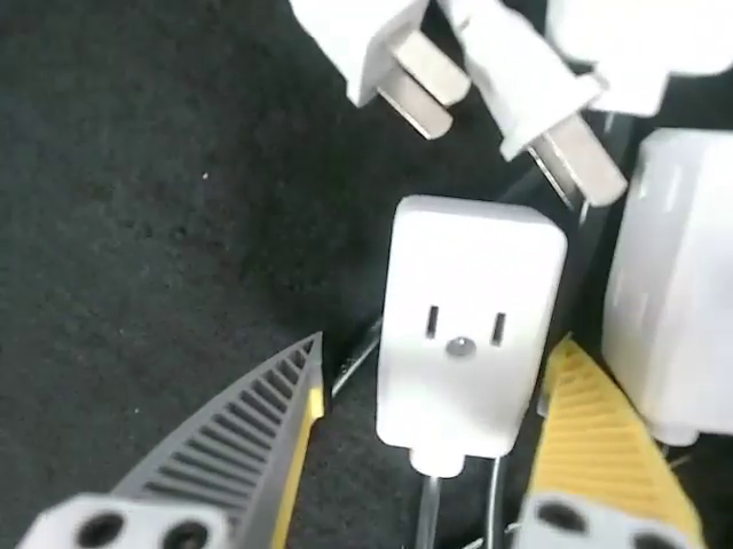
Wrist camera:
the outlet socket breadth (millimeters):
35
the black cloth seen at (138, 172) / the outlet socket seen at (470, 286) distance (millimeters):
100
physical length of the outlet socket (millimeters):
66
